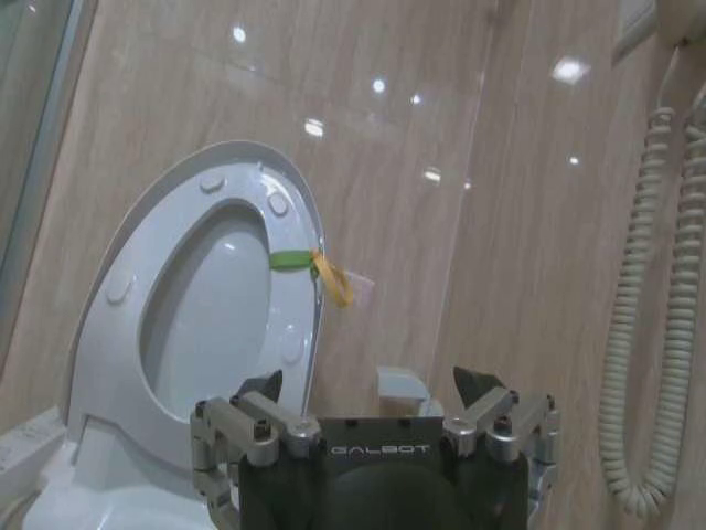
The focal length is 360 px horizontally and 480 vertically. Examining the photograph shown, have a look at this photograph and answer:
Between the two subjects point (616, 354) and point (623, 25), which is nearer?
point (616, 354)

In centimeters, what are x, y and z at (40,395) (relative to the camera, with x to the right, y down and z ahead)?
(-73.4, 21.6, 81.6)

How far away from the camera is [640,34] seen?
1.361 feet

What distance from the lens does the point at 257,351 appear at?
63.2cm

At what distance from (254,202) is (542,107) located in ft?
1.730

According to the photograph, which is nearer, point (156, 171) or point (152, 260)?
point (152, 260)

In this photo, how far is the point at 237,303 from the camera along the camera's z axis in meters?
0.657

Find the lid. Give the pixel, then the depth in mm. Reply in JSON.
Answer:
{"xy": [199, 297], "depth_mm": 650}

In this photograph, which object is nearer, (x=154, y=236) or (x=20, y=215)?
(x=154, y=236)

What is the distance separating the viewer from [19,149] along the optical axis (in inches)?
33.44

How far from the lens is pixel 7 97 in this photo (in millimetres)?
814

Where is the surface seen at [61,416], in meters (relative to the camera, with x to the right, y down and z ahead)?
(-0.434, 0.160, 0.517)

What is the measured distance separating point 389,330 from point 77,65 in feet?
3.226

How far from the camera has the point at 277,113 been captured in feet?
3.170

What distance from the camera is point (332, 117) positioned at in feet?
3.185

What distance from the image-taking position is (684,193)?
28.2 centimetres

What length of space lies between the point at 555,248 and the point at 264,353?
0.440 m

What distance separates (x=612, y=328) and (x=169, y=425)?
1.849 ft
